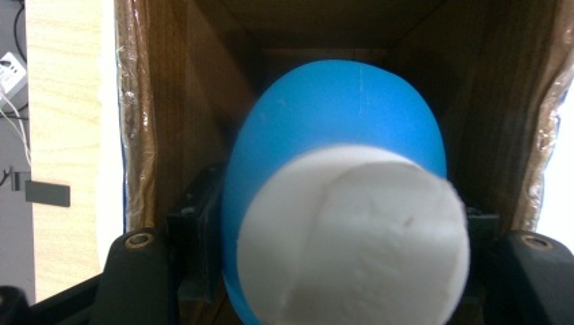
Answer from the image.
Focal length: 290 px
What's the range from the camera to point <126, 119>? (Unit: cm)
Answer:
7.3
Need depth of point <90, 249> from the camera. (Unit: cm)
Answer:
28.3
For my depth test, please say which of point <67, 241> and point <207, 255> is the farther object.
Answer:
point <67, 241>
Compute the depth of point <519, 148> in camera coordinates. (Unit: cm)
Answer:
6.8
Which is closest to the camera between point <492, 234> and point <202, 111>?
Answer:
point <492, 234>
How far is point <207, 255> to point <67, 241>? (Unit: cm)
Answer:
29.4
